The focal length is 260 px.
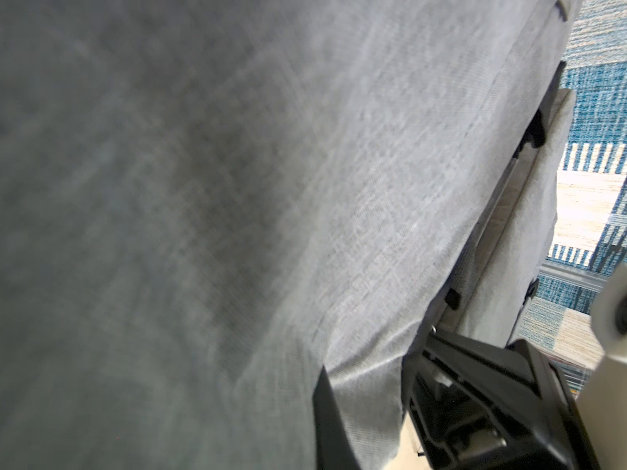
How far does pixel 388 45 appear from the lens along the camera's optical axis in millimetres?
62

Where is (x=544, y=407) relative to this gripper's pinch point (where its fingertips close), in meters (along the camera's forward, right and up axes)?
(0.039, 0.117, -0.032)

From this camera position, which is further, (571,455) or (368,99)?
(571,455)

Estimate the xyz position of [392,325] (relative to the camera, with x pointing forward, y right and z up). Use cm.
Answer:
(12.1, 3.6, -3.9)

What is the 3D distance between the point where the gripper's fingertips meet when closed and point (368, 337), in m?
0.031

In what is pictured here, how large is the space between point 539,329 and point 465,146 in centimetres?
91.1

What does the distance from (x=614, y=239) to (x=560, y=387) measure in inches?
26.19

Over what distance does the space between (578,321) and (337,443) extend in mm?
980

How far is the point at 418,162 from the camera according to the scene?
86mm

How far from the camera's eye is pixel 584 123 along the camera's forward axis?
44.6 centimetres

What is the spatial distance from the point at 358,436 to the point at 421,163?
109 millimetres

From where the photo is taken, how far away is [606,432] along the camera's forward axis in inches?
5.08

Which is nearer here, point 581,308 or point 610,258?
point 610,258

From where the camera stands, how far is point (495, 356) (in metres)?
0.150

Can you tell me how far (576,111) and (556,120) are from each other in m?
0.208

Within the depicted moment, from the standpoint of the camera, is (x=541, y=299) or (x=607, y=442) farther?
(x=541, y=299)

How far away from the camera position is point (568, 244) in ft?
2.168

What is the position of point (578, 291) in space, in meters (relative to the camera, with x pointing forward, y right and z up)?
(0.748, 0.739, -0.146)

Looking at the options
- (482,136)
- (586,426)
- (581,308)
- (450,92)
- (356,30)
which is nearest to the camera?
(356,30)

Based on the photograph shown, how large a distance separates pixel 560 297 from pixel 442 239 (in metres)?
0.925

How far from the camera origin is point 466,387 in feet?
0.463

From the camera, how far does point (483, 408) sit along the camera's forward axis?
5.56 inches

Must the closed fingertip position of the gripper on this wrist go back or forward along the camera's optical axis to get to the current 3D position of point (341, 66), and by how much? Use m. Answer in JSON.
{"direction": "back", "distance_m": 0.038}

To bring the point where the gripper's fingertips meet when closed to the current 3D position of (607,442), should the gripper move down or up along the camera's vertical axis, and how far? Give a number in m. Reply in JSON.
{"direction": "down", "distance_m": 0.043}

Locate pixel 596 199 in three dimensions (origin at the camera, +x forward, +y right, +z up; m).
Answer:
(0.536, 0.567, 0.068)

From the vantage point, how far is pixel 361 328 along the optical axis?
108 mm

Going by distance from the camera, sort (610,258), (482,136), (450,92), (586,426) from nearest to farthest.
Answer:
(450,92)
(482,136)
(586,426)
(610,258)
